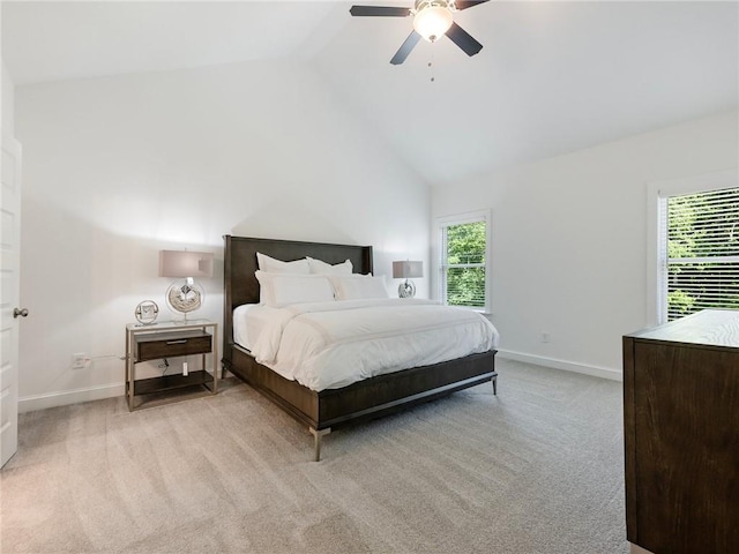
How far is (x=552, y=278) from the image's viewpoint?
177 inches

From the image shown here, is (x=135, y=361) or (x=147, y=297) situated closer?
(x=135, y=361)

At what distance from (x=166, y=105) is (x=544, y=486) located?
4509 mm

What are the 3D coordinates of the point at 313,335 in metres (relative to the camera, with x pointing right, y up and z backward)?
(-0.36, -0.38, -2.32)

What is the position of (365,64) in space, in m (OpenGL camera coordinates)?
(-0.05, 2.56, -4.29)

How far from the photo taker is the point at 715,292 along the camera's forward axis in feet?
11.2

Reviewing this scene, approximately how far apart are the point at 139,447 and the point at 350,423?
141 cm

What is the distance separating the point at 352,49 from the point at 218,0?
6.02 feet

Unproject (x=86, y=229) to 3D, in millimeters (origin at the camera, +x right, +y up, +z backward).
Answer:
(-2558, 432, -3229)

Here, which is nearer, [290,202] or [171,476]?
[171,476]

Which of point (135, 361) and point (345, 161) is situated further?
point (345, 161)

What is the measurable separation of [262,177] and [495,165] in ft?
10.4

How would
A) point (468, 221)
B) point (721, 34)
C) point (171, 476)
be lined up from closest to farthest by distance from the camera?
point (171, 476), point (721, 34), point (468, 221)

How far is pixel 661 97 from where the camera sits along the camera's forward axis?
338cm

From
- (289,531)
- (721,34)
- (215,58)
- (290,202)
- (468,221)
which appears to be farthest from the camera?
(468,221)

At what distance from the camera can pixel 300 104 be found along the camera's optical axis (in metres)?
4.61

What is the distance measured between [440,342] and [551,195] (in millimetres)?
2849

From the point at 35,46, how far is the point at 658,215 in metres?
5.49

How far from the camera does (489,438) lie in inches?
98.7

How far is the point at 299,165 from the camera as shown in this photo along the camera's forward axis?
4.62 metres

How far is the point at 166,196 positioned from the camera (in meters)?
3.64

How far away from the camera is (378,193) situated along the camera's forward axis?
17.9 feet

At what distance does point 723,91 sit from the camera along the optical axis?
3.17 metres
